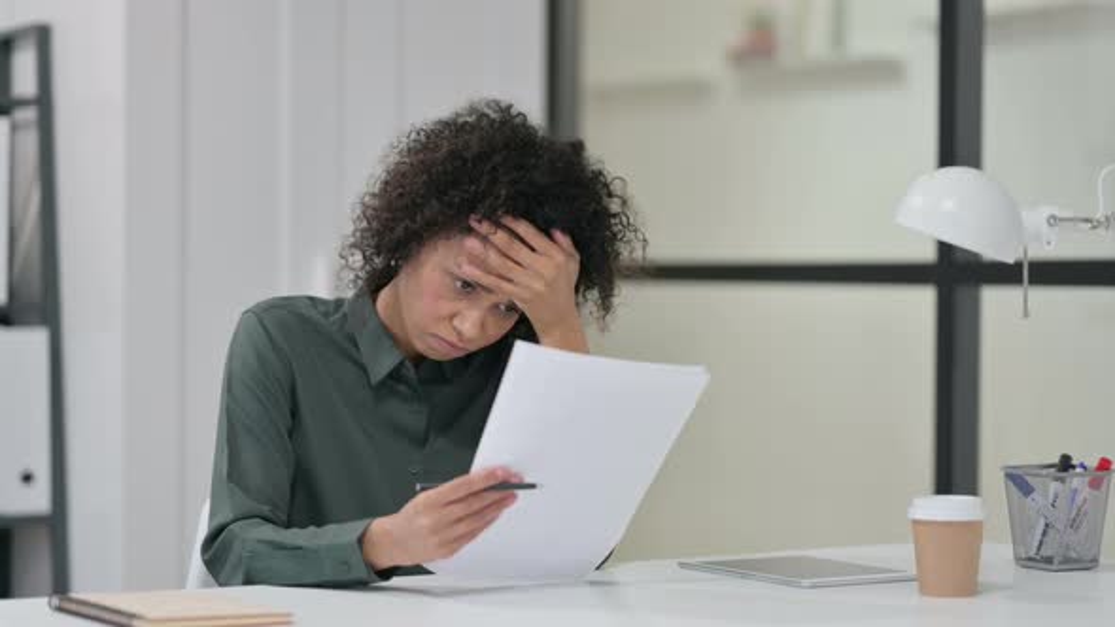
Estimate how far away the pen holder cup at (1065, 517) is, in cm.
230.1
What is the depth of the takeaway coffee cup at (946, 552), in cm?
199.3
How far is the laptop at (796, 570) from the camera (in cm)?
212.6
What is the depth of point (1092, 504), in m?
2.295
